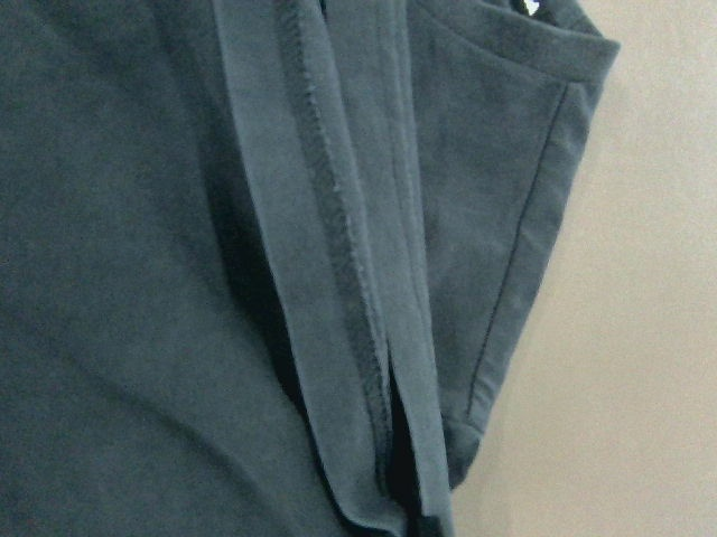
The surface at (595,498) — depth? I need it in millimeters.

197

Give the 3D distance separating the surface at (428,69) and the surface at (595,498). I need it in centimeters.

17.3

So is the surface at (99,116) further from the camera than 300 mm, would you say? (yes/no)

No.

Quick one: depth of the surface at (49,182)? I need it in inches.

5.7

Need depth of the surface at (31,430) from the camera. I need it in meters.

0.140

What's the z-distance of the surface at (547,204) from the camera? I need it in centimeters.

19.0

